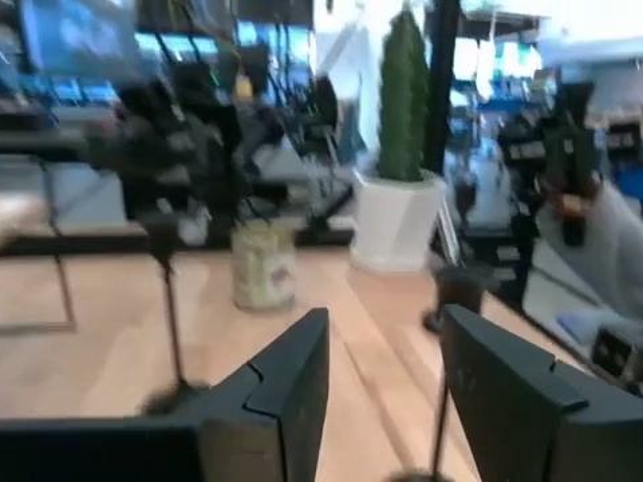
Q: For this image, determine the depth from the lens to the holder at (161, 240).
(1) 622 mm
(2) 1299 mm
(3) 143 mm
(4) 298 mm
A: 4
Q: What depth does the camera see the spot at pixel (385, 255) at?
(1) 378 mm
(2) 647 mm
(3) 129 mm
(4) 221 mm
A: 2
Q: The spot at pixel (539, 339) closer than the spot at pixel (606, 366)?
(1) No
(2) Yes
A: 1
